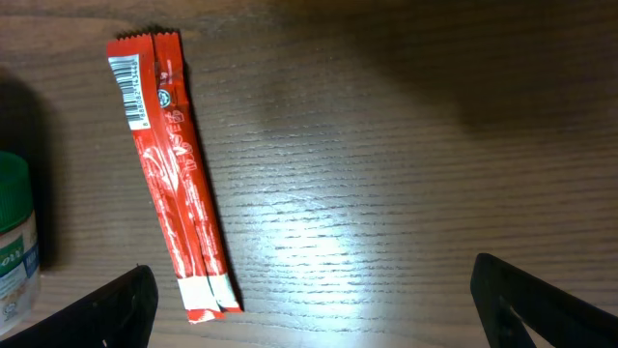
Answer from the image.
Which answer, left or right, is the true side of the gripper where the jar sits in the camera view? left
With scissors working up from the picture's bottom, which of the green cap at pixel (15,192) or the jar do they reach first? the jar
